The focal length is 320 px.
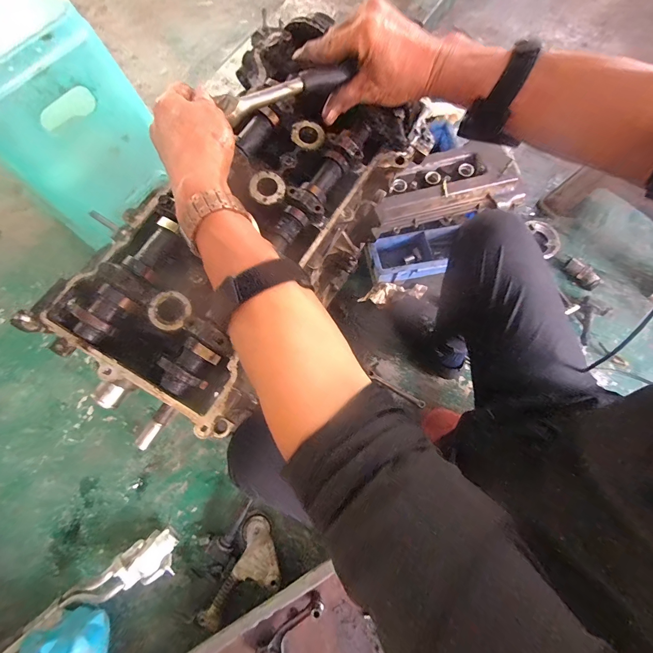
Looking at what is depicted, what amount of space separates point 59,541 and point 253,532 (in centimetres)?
43.2

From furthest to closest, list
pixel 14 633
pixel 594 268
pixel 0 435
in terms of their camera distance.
pixel 594 268 → pixel 0 435 → pixel 14 633

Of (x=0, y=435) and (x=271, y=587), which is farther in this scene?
(x=0, y=435)

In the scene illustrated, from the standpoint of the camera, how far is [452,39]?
303 mm

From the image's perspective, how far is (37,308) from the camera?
30.8 centimetres

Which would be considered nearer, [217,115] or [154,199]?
[217,115]

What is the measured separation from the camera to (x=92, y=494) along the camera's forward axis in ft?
2.476

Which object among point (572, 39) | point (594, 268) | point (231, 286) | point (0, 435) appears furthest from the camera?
point (572, 39)

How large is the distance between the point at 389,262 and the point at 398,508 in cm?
65.0

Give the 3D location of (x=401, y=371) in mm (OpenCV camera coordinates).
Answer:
(195, 116, 834)

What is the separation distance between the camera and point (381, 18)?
288mm

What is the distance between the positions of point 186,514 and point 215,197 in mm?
759

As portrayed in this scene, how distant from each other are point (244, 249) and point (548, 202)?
1.062 m

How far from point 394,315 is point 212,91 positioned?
1.019 m

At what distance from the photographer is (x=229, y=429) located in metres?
0.320

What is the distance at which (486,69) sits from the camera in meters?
0.293

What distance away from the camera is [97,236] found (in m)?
0.865

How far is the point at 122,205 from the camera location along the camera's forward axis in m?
0.826

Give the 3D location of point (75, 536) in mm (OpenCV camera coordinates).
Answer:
(-567, 475, 726)

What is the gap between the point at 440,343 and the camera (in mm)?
842

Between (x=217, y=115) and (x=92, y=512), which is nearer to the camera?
(x=217, y=115)

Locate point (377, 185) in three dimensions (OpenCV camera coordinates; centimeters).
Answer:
(12.1, -33.7, 76.4)

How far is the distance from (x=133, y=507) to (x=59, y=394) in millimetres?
352
